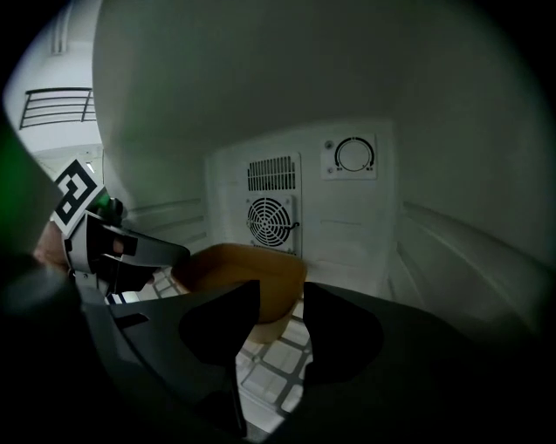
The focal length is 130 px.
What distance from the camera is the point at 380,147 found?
11.5 cm

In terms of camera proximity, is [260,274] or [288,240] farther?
[288,240]

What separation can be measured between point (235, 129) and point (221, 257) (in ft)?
0.642

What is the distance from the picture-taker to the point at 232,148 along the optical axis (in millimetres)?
219

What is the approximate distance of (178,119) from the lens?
0.114m

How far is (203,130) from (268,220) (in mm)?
169

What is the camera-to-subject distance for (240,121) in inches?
5.80

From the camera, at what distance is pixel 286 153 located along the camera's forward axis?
0.573ft

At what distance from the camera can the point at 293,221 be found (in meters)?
0.186

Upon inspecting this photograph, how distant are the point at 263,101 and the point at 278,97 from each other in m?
0.018

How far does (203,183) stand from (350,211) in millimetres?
297

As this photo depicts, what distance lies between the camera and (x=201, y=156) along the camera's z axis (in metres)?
0.253

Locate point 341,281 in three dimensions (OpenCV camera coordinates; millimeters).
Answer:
(94, 88, 175)

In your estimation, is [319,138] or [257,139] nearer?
[319,138]

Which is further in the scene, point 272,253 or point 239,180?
point 239,180

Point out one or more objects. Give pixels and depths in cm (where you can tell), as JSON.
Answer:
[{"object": "fan grille", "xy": [271, 218], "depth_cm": 19.7}, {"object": "dial", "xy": [354, 156], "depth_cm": 13.3}, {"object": "wire shelf", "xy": [272, 365]}]

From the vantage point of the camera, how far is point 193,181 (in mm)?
253

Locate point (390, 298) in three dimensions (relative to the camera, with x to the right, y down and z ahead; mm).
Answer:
(118, 81, 103)
